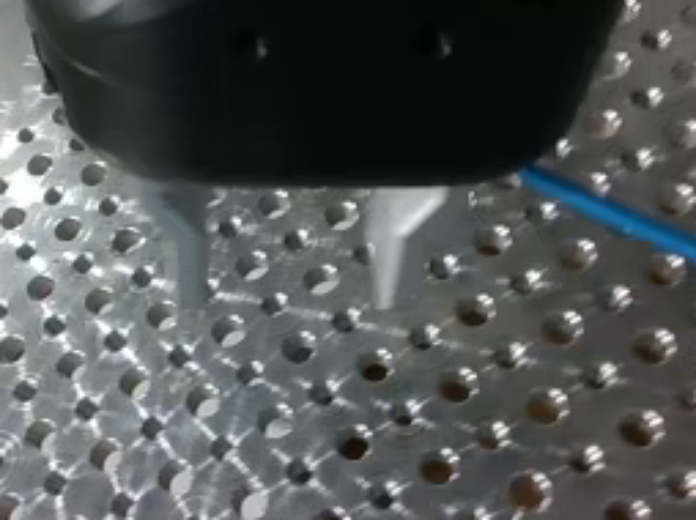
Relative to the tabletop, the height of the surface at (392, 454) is 0.0 centimetres.
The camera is 20.3 centimetres above the tabletop.
